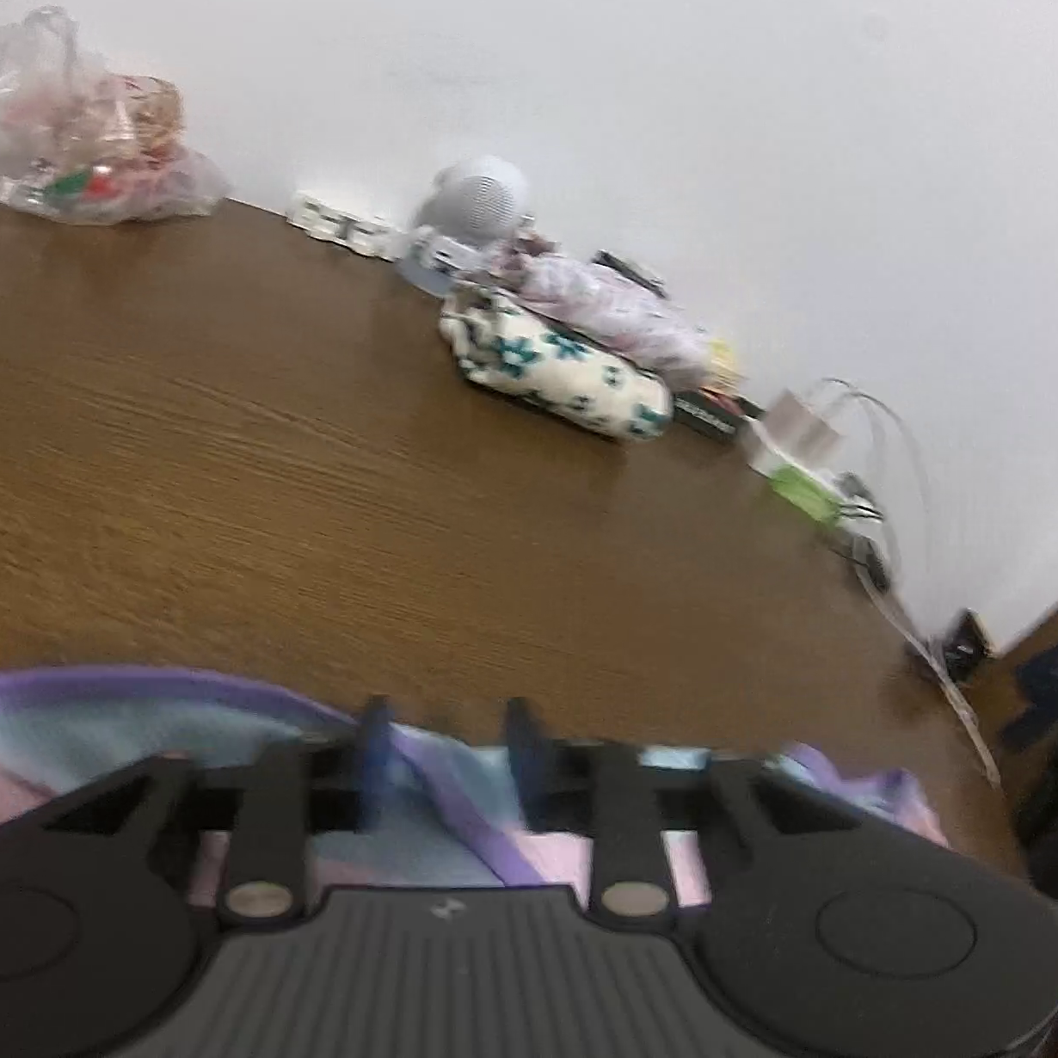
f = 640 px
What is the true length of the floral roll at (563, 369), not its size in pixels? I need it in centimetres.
Approximately 18 cm.
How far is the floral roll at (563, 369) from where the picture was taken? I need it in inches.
The floral roll at (563, 369) sits about 15 in away.
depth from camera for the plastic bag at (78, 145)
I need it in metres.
0.32 m, roughly.
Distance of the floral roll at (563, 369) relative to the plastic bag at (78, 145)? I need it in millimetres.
Roughly 375 mm.
